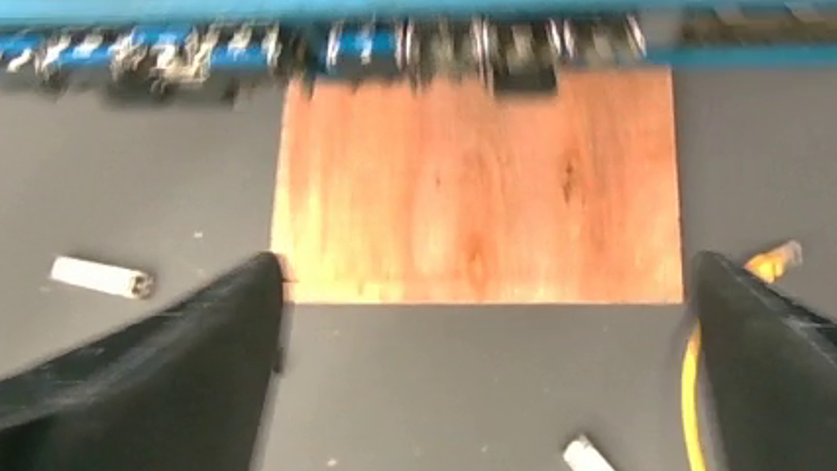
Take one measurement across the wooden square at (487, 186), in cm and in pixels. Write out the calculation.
Real size: about 22.1 cm
Opposite edges: (278, 186), (676, 186)
Size in pixels = 676 - 278 = 398 px
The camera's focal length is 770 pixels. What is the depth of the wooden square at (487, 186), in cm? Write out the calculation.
Distance from the camera = focal length * real size / size in pixels = 770 * 22.1 / 398 = 42.8 cm
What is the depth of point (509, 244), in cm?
41.3
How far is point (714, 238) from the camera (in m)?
0.413
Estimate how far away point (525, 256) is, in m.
0.411
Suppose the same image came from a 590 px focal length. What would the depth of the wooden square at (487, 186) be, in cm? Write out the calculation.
Distance from the camera = focal length * real size / size in pixels = 590 * 22.1 / 398 = 32.8 cm
